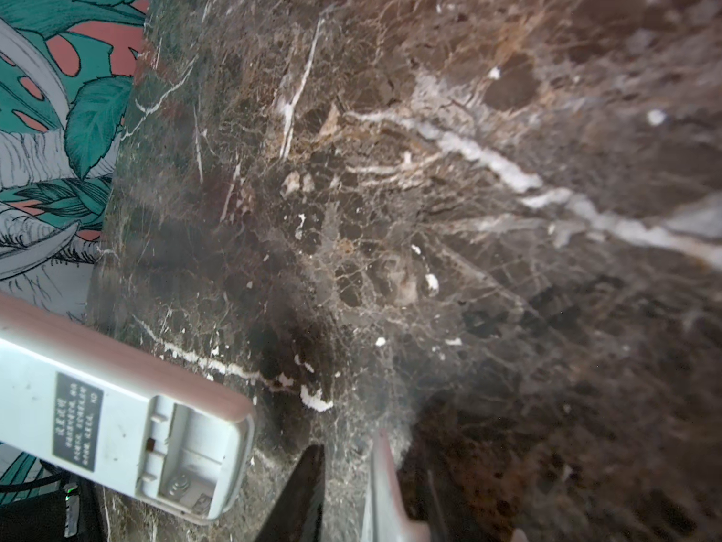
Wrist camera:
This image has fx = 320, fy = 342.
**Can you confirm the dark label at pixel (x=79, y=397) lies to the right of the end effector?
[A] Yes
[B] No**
[B]

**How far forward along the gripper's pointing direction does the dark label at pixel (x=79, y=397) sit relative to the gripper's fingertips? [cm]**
2.2 centimeters

